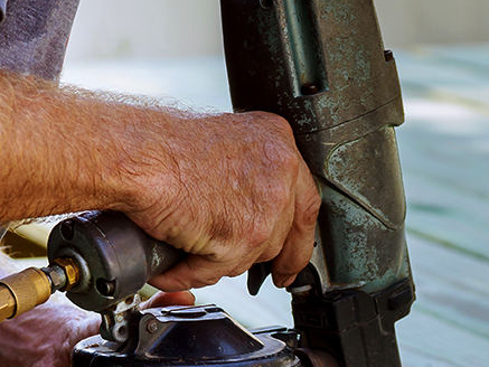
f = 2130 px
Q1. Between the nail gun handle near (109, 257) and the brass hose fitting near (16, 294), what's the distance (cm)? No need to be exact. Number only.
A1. 6

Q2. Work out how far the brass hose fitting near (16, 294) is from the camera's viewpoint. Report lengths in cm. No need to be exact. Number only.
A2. 117

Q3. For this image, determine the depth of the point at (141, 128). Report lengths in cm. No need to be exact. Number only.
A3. 116

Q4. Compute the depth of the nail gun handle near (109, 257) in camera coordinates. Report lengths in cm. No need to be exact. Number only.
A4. 115

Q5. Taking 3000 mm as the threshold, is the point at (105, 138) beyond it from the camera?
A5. no

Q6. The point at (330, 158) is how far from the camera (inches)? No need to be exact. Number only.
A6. 48

